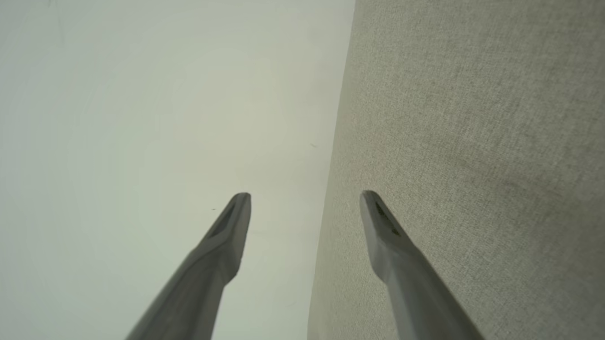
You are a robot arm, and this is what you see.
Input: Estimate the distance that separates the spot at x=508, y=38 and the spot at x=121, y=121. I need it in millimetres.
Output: 697 mm
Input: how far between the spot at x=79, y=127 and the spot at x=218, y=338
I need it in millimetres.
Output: 823 mm
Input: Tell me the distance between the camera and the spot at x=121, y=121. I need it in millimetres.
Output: 618 mm
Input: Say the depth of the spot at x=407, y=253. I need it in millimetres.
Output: 76 mm
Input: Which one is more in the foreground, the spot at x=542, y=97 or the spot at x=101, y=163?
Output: the spot at x=542, y=97
